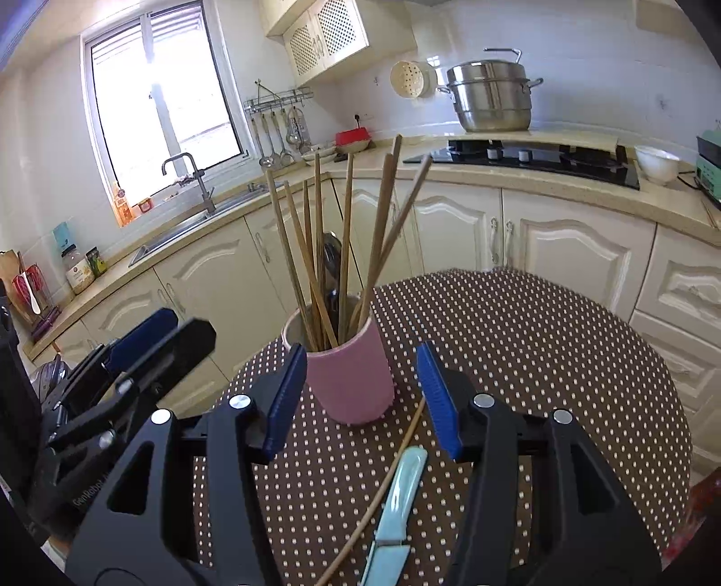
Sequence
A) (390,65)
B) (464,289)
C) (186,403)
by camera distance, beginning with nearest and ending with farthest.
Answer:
(464,289)
(186,403)
(390,65)

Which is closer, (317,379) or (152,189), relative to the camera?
(317,379)

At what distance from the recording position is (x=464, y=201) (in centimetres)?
68.6

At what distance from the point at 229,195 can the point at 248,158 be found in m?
0.27

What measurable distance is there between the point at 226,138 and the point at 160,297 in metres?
1.04

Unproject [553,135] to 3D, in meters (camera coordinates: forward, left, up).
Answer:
(0.565, -0.537, 0.402)

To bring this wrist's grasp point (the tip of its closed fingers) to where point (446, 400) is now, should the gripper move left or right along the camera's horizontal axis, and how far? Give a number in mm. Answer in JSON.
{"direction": "right", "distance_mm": 26}

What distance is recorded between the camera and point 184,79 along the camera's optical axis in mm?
1046

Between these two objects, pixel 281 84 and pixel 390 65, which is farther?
pixel 281 84

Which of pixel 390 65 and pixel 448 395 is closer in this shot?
pixel 448 395

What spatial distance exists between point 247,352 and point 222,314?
0.23 metres

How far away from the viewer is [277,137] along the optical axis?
1432 millimetres

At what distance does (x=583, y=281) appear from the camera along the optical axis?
0.49m

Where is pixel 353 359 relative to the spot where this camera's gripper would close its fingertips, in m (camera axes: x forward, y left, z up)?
(0.070, 0.007, -0.023)

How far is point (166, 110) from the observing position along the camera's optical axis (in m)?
1.05

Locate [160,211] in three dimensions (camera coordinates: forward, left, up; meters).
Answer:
(1.169, 1.075, 0.359)

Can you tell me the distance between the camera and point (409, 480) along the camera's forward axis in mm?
173

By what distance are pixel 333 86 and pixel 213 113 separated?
773mm

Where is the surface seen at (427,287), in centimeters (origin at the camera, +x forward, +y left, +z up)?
(40.0, -9.6, -1.3)

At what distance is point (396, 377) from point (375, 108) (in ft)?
5.22

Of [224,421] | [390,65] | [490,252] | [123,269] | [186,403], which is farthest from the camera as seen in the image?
[390,65]

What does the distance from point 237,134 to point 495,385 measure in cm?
171.7

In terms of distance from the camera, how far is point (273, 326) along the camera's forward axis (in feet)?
3.90

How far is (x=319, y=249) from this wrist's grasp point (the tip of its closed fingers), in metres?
0.13

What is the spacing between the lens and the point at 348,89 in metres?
1.47

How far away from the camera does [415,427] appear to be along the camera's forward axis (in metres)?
0.22

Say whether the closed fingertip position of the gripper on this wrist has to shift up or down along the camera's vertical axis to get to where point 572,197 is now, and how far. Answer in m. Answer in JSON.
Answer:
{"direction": "up", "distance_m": 0.204}
